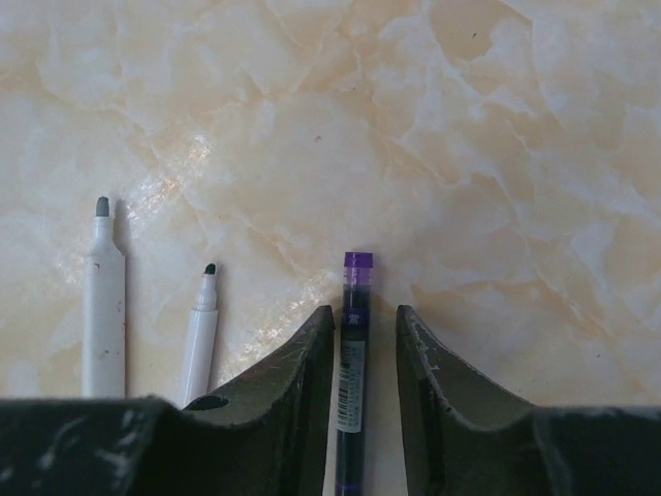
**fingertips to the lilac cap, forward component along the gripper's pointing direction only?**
13 millimetres.

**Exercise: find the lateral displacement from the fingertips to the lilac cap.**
Left 3 millimetres.

